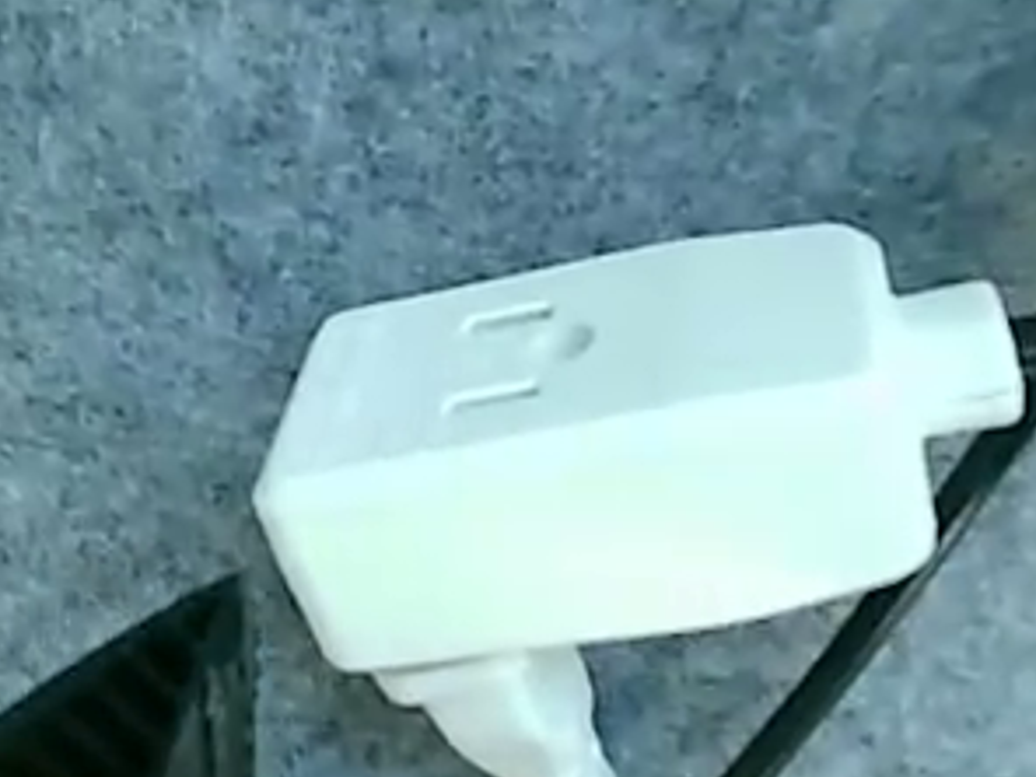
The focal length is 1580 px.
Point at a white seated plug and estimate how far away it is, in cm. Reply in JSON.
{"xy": [652, 442], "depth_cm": 11.5}
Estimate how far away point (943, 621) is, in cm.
16.1
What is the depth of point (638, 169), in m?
0.154
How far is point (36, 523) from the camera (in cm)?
17.4
